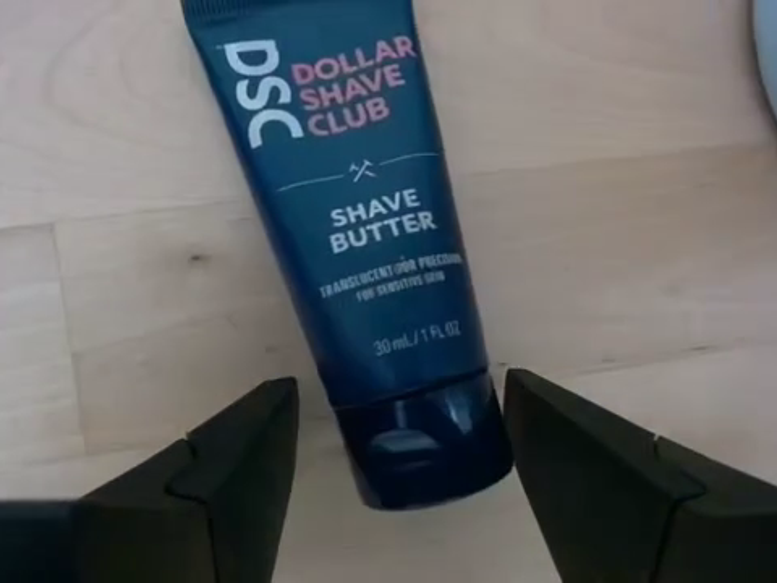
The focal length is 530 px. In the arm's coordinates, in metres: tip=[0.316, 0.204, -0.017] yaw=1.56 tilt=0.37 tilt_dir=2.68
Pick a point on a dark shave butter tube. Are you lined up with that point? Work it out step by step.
Dark shave butter tube: pixel (352, 243)
Going straight down, the gripper lands at: (395, 388)
Offset right in the image ≈ -0.013 m
Offset up in the image ≈ 0.028 m
Image right, in the arm's axes = (cos(yaw), sin(yaw)) = (cos(1.56), sin(1.56)) = (0.011, 1.000)
Image up, in the arm's axes = (-sin(yaw), cos(yaw)) = (-1.000, 0.011)
Move = offset right * image right + offset up * image up = -0.013 * (0.011, 1.000) + 0.028 * (-1.000, 0.011) = (-0.028, -0.013) m
Target = tip + move = (0.316, 0.204) + (-0.028, -0.013) = (0.288, 0.191) m
Length of the move = sqrt((-0.028)^2 + (-0.013)^2) = 0.031 m
Lined up (within 0.02 m)? 0.031 >= 0.02, so no
